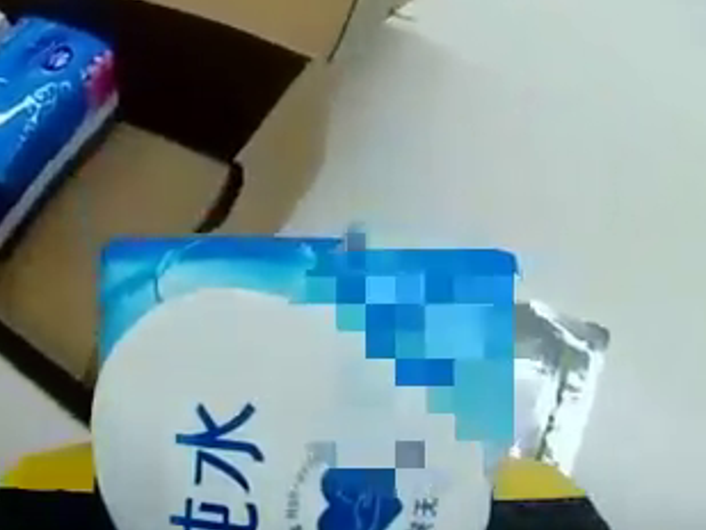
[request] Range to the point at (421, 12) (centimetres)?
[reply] 34 centimetres
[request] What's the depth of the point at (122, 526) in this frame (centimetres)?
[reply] 7 centimetres
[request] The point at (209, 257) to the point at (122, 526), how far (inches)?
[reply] 2 inches
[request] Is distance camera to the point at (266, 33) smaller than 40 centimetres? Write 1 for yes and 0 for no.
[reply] 1
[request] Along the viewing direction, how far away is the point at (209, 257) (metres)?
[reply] 0.09 metres
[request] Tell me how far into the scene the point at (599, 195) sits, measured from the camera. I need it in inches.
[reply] 11 inches
